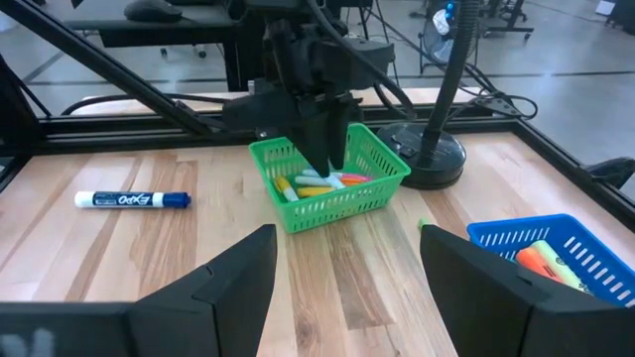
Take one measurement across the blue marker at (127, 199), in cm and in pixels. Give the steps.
Actual size: about 12.4 cm
Edges: (74, 199), (190, 199)
Size in the image = 190 - 74 = 116 px
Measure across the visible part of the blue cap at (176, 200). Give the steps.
Actual size: about 2.9 cm
Edges: (163, 200), (190, 200)
Size in the image = 190 - 163 = 27 px
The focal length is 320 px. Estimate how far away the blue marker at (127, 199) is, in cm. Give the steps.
Depth = focal length * actual size / size in the image = 320 * 12.4 / 116 = 34.2 cm
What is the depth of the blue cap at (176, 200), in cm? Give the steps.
Depth = focal length * actual size / size in the image = 320 * 2.9 / 27 = 34.4 cm
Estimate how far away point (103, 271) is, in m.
0.296
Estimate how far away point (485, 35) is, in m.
3.730
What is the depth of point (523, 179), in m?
0.436
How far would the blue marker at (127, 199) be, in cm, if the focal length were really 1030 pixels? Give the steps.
Depth = focal length * actual size / size in the image = 1030 * 12.4 / 116 = 110.1 cm
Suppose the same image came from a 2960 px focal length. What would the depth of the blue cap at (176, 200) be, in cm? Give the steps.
Depth = focal length * actual size / size in the image = 2960 * 2.9 / 27 = 317.9 cm
